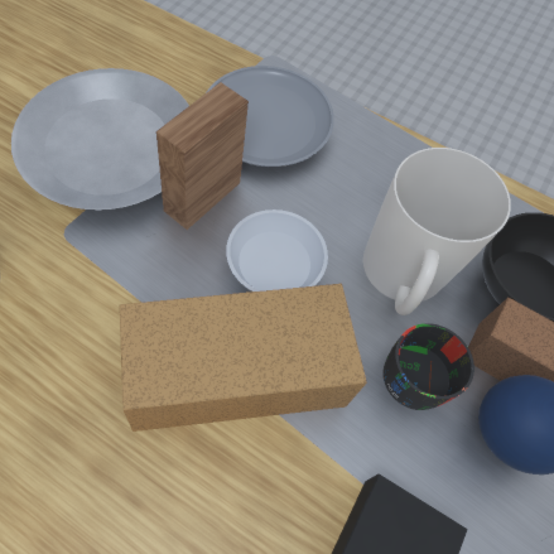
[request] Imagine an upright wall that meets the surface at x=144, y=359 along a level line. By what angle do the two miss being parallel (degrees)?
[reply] 90°
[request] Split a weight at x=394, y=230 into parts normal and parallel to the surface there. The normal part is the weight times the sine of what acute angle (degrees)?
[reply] 2°
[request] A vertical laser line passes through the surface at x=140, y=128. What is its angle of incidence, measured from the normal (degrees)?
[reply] 0°
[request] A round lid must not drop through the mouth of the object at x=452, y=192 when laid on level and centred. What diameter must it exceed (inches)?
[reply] 3 inches
